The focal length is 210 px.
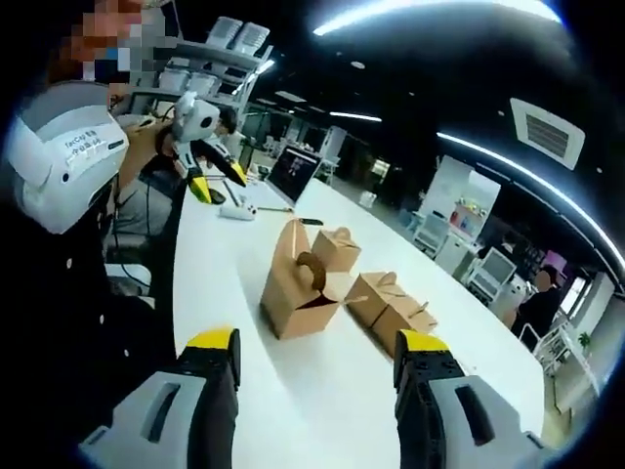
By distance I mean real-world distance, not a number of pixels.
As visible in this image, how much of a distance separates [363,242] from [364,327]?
1.650 ft

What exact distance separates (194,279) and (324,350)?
10.92 inches

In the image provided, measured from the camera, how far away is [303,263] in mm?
333

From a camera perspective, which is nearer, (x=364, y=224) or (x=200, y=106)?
(x=200, y=106)

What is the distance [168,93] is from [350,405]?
2.526 metres

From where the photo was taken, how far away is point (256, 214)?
0.722 m

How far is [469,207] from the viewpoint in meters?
3.090

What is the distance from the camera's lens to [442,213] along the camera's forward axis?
4.473m

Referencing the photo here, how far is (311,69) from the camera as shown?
307.7cm

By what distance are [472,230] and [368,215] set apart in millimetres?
2997

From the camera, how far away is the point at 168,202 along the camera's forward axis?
2.825ft

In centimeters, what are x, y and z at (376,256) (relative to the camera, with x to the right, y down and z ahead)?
(23.2, 8.1, 78.4)

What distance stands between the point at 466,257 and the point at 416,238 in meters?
0.922

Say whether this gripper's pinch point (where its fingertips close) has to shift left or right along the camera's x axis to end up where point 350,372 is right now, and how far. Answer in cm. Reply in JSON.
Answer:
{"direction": "right", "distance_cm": 4.4}

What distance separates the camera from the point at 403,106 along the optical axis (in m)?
3.094

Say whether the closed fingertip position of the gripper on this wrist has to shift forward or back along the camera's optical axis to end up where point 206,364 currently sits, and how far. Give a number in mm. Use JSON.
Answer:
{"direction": "back", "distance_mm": 63}

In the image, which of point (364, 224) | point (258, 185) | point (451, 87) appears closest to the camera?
point (258, 185)

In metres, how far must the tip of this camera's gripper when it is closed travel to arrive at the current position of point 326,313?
0.208

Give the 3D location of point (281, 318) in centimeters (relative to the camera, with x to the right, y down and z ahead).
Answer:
(-5.5, 12.8, 30.1)

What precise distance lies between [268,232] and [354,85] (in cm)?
394.0

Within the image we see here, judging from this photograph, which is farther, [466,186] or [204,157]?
[466,186]

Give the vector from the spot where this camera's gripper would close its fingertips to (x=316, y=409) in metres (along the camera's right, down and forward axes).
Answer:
(-0.012, 0.190, 0.086)

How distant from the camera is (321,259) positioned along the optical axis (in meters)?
0.569

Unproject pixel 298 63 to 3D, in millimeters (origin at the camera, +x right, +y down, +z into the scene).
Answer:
(-363, -3310, 2903)

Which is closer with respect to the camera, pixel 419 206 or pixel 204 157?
pixel 204 157

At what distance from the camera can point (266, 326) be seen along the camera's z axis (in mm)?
326

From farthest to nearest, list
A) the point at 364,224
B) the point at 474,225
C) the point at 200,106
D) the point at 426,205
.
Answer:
the point at 426,205
the point at 474,225
the point at 364,224
the point at 200,106
